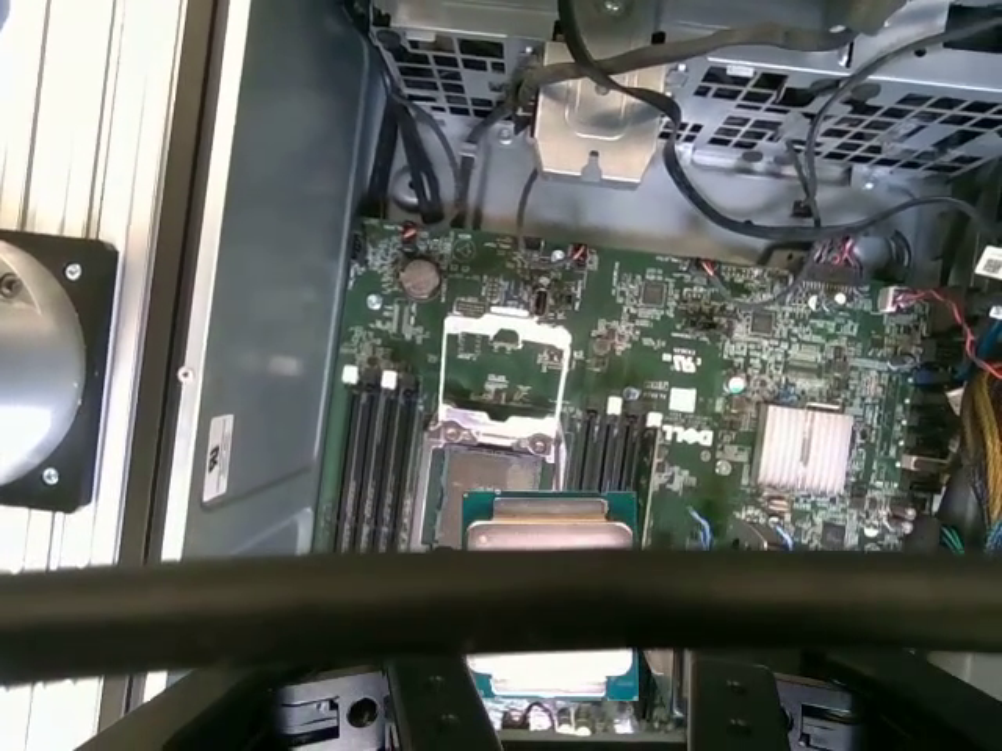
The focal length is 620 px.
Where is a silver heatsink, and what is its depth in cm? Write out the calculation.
Pixel: (802, 452)
Edges: (756, 445), (847, 455)
Size in the image = sqrt((847 - 756)^2 + (455 - 445)^2) = 92 px
Real size: about 4.6 cm
Distance from the camera = focal length * real size / size in the image = 620 * 4.6 / 92 = 31.0 cm
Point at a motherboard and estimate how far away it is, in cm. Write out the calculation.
Pixel: (509, 363)
Edges: (337, 383), (909, 436)
Size in the image = sqrt((909 - 337)^2 + (436 - 383)^2) = 574 px
Real size: about 29.9 cm
Distance from the camera = focal length * real size / size in the image = 620 * 29.9 / 574 = 32.3 cm
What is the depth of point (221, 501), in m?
0.227
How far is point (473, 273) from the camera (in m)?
0.328
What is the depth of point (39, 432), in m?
0.335
